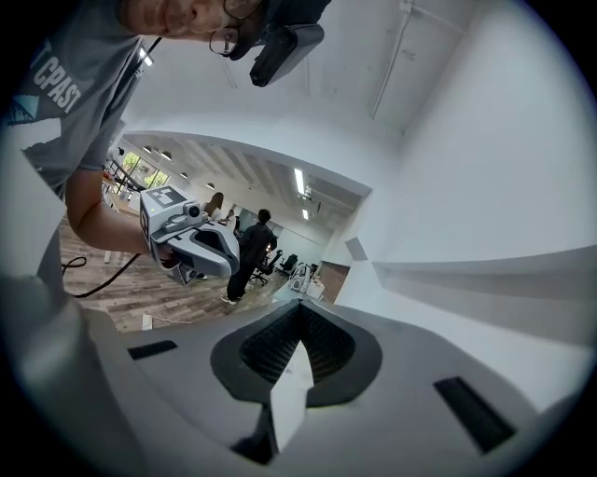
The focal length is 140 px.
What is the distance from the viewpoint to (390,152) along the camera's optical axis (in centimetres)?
117.2

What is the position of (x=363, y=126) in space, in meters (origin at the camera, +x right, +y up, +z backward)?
(0.704, 1.199, -1.244)

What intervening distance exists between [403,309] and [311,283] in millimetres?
1608

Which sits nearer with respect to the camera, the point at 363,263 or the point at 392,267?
the point at 392,267

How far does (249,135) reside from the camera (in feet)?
4.42

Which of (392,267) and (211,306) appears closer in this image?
(392,267)

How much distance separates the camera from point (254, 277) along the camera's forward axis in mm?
3723

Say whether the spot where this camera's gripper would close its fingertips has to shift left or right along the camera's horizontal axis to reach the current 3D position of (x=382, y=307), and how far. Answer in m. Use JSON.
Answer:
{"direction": "right", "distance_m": 0.538}

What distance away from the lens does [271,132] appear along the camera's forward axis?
1324 mm

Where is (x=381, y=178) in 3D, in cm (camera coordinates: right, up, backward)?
(74.9, 51.7, -113.5)

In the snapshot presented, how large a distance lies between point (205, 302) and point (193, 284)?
440mm

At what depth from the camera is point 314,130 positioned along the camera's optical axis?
128.1 centimetres

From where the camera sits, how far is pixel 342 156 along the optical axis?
1204 mm

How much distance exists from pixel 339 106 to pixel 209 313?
3078mm

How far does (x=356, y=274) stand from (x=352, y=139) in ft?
4.33

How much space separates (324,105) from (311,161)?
90.8 cm

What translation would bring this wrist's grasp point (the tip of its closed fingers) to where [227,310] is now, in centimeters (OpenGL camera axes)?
(-106.9, -108.2, -169.7)

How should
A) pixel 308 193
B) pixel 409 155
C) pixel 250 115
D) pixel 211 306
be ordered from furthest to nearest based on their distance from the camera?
pixel 308 193 > pixel 211 306 > pixel 250 115 > pixel 409 155

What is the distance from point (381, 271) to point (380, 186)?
0.71 metres

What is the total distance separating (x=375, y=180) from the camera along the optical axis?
1137 mm

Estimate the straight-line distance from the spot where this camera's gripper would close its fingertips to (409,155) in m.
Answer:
1.44

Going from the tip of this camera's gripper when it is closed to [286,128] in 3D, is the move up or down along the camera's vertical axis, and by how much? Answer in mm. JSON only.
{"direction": "up", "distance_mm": 1221}

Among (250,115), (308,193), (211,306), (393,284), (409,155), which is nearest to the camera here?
(393,284)

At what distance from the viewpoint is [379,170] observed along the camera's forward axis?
1.15 m

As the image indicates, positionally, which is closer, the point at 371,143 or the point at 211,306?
the point at 371,143

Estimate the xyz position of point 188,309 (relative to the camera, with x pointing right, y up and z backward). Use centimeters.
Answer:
(-135.8, -92.6, -133.8)

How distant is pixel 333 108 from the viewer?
1.31 m
